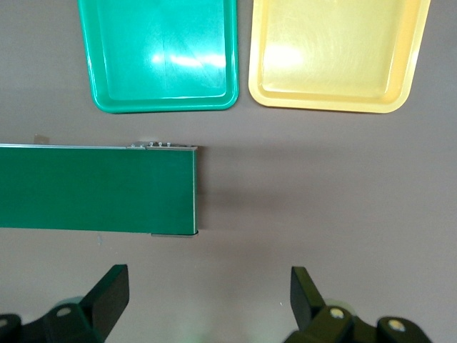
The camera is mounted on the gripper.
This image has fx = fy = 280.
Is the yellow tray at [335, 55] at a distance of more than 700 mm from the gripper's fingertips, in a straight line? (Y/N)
N

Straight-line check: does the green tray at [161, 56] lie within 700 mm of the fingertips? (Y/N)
Y

